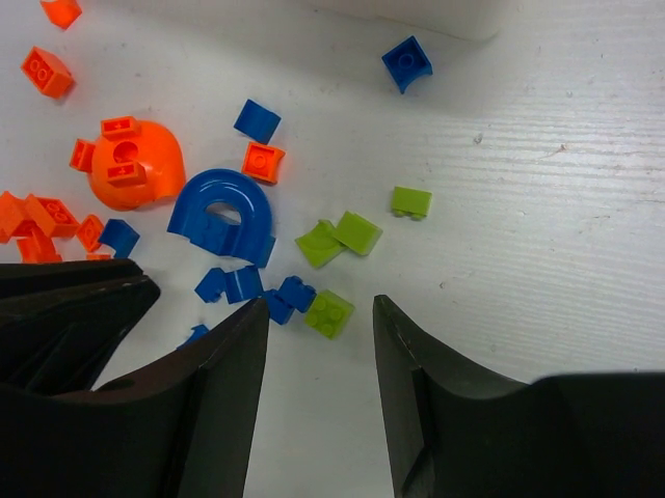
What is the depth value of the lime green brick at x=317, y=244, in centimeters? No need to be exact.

18 cm.

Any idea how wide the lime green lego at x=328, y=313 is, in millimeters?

17 mm.

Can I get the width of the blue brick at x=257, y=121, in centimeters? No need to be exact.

2 cm.

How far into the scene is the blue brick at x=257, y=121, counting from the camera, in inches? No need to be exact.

8 in.

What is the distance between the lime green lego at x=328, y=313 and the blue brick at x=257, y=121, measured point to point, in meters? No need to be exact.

0.10 m.

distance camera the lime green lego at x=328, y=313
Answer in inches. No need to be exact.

7 in.

